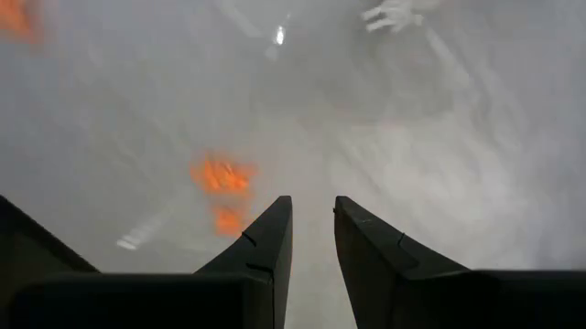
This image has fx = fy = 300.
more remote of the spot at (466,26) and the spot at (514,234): The spot at (514,234).
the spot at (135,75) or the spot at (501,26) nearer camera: The spot at (501,26).
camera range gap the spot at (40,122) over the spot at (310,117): 3 cm.
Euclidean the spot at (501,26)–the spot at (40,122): 28 cm.
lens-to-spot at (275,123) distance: 18 cm.
